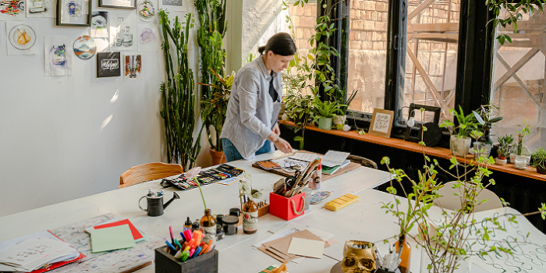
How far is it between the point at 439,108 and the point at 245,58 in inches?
76.9

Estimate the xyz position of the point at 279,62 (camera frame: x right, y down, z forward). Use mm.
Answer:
(46, -521, 3240)

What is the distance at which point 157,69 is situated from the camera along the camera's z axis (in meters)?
4.23

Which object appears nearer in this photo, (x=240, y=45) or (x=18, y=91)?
(x=18, y=91)

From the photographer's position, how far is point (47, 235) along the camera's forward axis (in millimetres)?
1966

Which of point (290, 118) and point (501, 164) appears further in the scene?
point (290, 118)

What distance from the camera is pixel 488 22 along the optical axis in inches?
129

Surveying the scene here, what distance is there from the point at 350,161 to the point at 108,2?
91.3 inches

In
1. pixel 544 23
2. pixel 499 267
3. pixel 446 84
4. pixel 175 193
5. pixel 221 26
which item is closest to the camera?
pixel 499 267

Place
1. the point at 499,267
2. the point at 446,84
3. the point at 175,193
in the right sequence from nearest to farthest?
the point at 499,267 → the point at 175,193 → the point at 446,84

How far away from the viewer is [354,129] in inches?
170

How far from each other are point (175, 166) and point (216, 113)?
1.38 metres

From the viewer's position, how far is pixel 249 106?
3156mm

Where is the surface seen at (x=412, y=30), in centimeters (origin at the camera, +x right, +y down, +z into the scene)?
(118, -90, 393)

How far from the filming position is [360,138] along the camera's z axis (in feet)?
13.1

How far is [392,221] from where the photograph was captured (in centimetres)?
225

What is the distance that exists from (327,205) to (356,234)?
0.33 m

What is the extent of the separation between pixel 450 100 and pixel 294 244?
235cm

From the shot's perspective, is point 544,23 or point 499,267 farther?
point 544,23

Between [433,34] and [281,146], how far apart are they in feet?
5.43

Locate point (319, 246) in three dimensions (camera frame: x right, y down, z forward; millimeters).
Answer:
(195, 464, 1947)

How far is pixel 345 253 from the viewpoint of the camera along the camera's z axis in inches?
61.3

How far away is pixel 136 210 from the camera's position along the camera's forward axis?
2312mm
